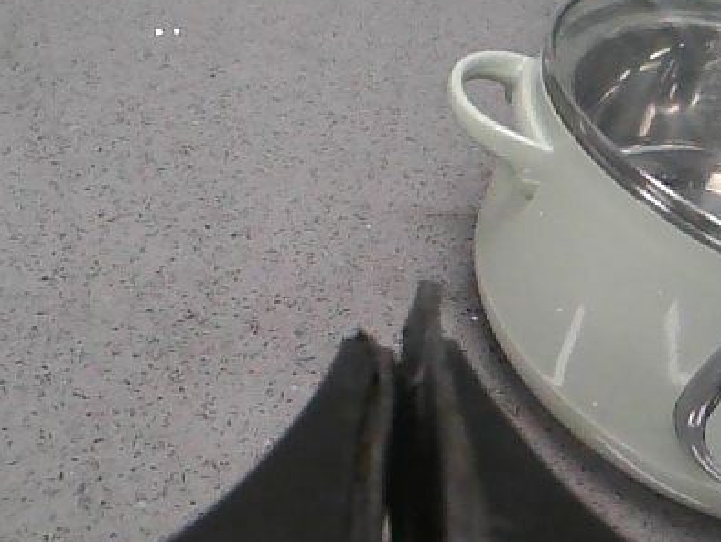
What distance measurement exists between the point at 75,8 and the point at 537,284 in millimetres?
393

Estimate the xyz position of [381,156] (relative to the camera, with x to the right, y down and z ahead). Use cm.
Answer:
(1.2, -6.7, 51.9)

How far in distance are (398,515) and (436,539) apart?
0.02 m

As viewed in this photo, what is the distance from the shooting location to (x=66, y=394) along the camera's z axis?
0.37 meters

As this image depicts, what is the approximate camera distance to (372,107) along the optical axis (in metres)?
0.56

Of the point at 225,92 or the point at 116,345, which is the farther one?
the point at 225,92

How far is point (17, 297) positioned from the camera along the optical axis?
404 millimetres

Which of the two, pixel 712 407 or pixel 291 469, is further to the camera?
pixel 712 407

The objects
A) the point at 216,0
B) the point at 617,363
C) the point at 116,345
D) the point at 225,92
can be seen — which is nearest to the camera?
the point at 617,363

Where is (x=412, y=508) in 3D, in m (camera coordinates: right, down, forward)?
(0.006, 0.026, 0.102)

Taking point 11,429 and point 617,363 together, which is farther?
point 11,429

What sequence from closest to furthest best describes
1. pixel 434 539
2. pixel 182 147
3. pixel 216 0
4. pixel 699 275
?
pixel 434 539, pixel 699 275, pixel 182 147, pixel 216 0

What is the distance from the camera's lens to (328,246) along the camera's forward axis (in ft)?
1.50

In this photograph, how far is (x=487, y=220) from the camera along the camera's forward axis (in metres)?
0.40

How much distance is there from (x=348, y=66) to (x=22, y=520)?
35.8 cm

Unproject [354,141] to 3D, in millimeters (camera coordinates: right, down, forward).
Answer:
(-4, -76, 525)

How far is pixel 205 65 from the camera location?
0.56 metres

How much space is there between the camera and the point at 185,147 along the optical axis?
499 millimetres

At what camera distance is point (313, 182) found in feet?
1.61

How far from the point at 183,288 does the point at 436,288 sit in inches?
4.77

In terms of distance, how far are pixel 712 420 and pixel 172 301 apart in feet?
0.77

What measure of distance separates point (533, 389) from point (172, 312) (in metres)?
0.16

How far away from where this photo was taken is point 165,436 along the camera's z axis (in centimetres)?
36.2
